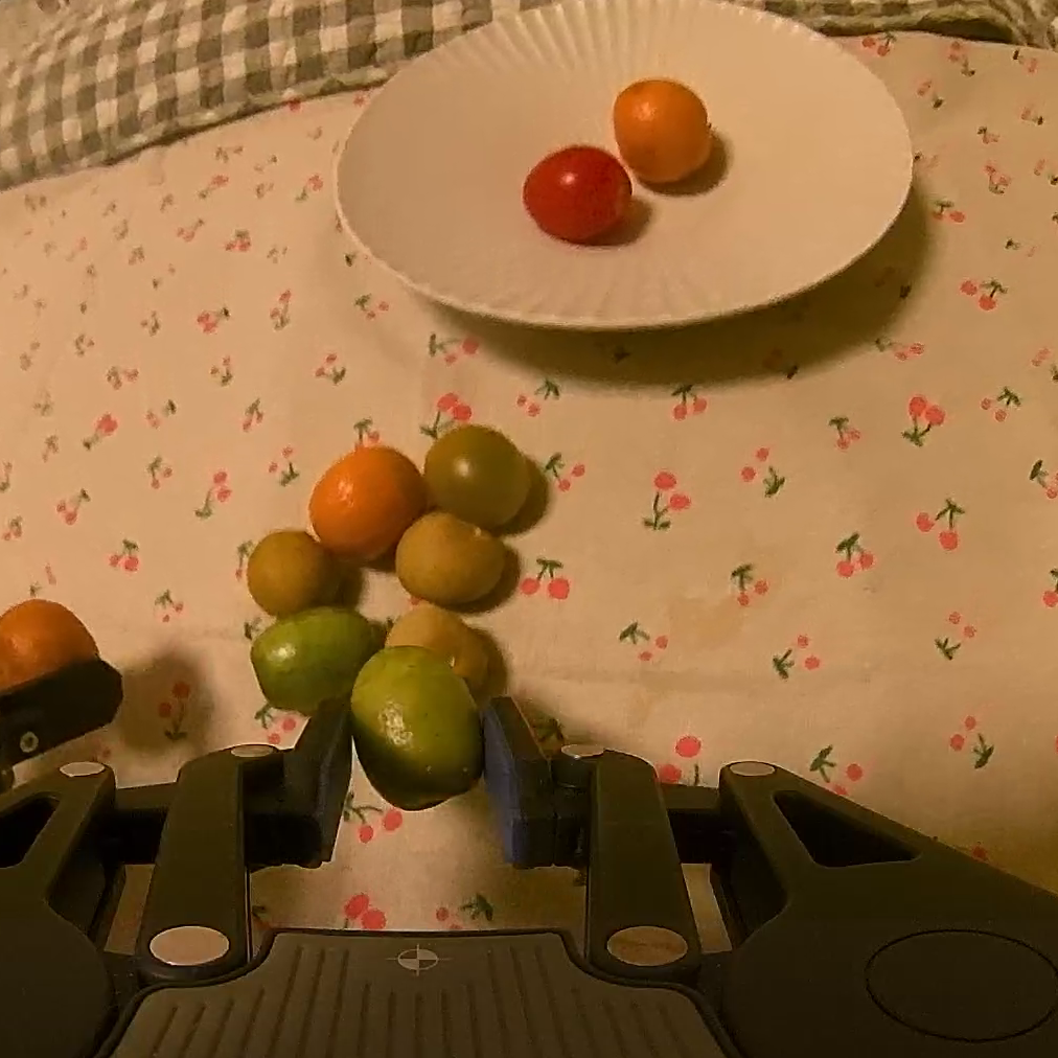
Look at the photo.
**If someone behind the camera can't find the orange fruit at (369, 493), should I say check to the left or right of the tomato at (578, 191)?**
left

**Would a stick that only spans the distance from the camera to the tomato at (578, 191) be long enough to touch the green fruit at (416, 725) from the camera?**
yes

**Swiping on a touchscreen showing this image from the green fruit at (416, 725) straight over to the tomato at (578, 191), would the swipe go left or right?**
right

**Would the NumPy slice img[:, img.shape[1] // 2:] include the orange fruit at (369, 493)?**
no

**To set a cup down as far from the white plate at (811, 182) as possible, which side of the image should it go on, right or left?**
left

